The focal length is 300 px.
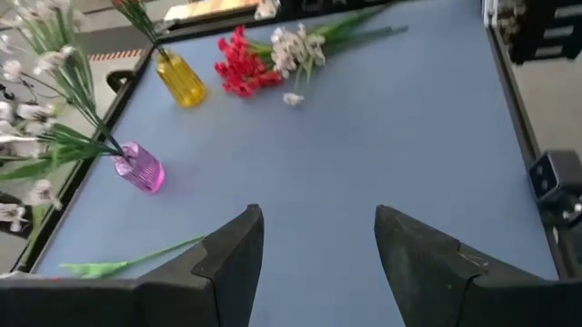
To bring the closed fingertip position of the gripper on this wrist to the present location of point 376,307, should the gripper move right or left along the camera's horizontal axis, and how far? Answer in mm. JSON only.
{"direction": "right", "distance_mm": 80}

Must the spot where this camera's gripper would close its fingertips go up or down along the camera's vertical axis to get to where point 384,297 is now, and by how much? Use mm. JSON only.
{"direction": "down", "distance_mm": 126}

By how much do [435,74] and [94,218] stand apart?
620mm

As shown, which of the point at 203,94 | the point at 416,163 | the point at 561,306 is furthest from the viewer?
the point at 203,94

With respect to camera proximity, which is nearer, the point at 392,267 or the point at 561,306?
the point at 561,306

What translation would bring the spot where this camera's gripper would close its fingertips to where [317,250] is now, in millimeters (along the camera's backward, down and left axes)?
(-262, 87, -20)

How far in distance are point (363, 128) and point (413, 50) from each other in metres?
0.18

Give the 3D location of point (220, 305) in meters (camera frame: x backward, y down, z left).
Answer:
(-0.062, 0.030, 0.016)

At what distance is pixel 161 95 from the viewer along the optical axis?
0.64m

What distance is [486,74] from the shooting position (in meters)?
0.44

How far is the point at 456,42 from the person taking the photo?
0.49 meters

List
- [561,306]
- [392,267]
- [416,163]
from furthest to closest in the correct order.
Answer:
[416,163] > [392,267] > [561,306]

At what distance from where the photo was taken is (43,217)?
1.706 feet

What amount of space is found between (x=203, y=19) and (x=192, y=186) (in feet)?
1.62

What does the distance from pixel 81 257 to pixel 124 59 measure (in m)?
2.70

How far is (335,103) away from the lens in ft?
1.61

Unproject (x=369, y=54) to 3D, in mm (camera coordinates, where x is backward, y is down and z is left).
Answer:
(-530, -201, -137)

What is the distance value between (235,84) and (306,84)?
0.14 metres

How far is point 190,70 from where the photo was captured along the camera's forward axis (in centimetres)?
56.5

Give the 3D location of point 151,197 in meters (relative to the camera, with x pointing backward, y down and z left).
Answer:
(-0.495, 0.053, 0.240)

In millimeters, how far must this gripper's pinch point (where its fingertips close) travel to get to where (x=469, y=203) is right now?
315

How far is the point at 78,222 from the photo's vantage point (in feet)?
1.67

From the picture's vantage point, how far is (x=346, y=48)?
0.56 m

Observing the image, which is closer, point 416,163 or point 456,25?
point 416,163

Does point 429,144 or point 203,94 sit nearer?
point 429,144

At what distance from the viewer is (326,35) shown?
1.766 feet

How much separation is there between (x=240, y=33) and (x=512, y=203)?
539 millimetres
